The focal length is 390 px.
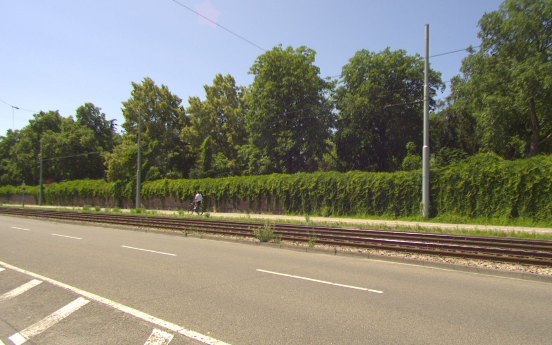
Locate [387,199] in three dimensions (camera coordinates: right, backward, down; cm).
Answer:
(657, -2253, 152)

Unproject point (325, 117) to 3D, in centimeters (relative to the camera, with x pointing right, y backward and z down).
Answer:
(414, -3274, -444)

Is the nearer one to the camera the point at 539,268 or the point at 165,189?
the point at 539,268

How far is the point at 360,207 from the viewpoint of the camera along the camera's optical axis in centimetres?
2366

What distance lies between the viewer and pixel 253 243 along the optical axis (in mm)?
12465

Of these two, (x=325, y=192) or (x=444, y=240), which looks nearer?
(x=444, y=240)

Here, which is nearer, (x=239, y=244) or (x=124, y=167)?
(x=239, y=244)

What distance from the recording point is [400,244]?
1235cm

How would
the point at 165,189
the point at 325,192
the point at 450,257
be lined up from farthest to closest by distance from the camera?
the point at 165,189
the point at 325,192
the point at 450,257

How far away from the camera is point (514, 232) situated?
13.8 meters

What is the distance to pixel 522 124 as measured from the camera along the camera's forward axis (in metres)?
26.5

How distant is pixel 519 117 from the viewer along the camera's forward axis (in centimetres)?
2230

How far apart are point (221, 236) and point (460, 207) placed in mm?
12292

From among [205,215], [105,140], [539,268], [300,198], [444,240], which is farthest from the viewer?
[105,140]

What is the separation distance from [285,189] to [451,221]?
12.0 m

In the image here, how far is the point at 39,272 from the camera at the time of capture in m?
7.90

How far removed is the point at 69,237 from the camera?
15.6 meters

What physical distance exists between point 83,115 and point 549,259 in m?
77.1

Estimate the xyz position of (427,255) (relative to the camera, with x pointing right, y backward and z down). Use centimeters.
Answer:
(405, -1017, 214)

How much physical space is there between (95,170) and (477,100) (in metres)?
67.7

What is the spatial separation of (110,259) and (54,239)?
6.62 meters

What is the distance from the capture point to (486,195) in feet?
61.6

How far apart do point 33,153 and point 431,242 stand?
7801 cm
